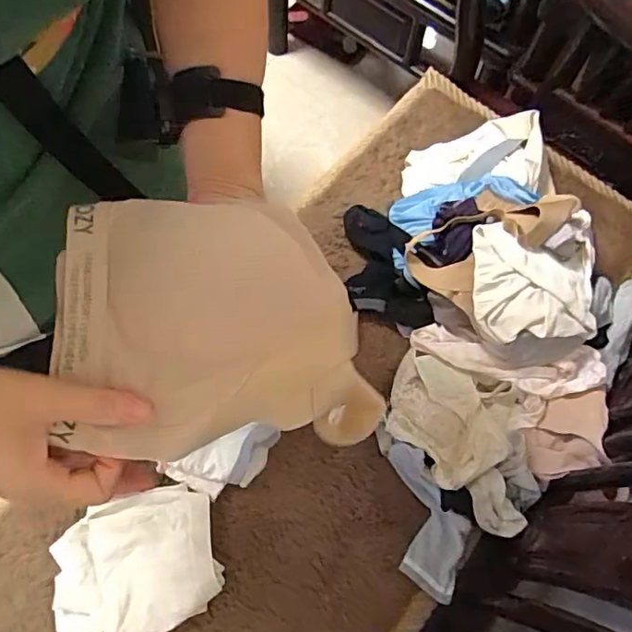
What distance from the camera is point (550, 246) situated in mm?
723

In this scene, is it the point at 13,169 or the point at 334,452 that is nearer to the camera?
the point at 13,169

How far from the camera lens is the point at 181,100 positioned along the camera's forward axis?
0.405 meters

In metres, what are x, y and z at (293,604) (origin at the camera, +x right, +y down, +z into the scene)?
(-0.028, 0.352, 0.651)

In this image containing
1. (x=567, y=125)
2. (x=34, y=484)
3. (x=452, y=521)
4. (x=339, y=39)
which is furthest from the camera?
(x=339, y=39)

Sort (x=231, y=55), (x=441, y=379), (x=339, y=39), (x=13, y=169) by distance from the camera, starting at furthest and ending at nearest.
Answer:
(x=339, y=39) > (x=441, y=379) > (x=13, y=169) > (x=231, y=55)

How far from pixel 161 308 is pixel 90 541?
1.440 feet

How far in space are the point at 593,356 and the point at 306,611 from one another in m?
0.489

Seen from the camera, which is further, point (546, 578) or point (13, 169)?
point (546, 578)

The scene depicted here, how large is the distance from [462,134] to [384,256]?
28.6 centimetres

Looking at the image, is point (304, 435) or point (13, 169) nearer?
point (13, 169)

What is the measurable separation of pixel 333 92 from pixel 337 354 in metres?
1.275

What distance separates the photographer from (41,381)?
0.312m

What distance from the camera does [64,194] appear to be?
51.2 cm

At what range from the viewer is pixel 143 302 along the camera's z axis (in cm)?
33.9

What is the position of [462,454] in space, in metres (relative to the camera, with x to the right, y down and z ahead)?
(0.184, 0.178, 0.692)

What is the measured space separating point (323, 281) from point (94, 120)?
0.288 meters

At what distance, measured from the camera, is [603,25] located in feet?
2.620

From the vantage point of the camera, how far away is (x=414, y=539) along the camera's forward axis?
2.233 ft

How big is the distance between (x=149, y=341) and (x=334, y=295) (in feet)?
0.398

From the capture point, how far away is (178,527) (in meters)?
0.647

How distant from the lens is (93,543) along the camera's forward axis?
63.6cm

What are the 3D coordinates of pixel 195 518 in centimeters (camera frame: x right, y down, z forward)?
(-14.7, 24.5, 64.8)
